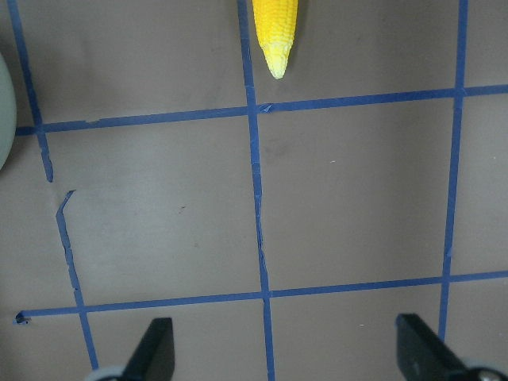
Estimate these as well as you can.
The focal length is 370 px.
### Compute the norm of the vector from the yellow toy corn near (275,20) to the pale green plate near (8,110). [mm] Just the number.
286

